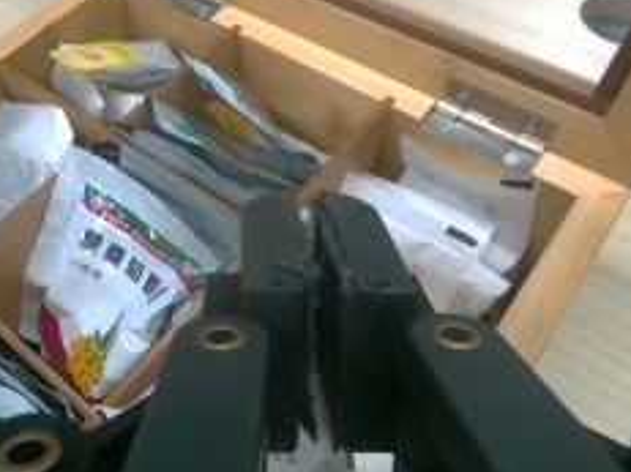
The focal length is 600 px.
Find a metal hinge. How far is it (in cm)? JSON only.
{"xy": [495, 129], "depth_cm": 19.6}
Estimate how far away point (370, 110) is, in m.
0.214
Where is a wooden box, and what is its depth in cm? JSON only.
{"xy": [367, 69], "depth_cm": 21.7}
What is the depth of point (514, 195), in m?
0.192
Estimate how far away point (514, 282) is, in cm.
20.7
